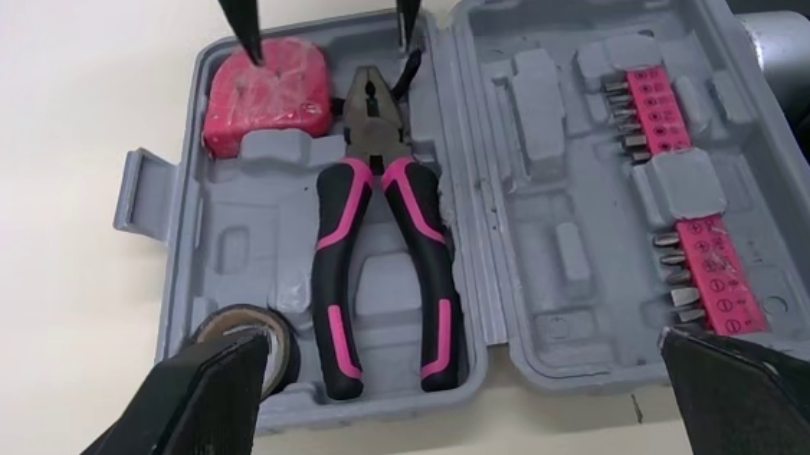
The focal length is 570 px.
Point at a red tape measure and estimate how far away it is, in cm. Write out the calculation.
Position in the image: (264, 89)
Opposite edges: (207, 108), (330, 78)
Span in the image = √((330 − 207)² + (108 − 78)²) = 127 px
Physical span ≈ 5.8 cm
Distance from the camera = focal length × physical span ÷ span in the image = 570 × 5.8 ÷ 127 = 26.0 cm
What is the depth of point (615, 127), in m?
0.24
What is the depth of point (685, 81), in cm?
23.1
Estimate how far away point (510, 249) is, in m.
0.21
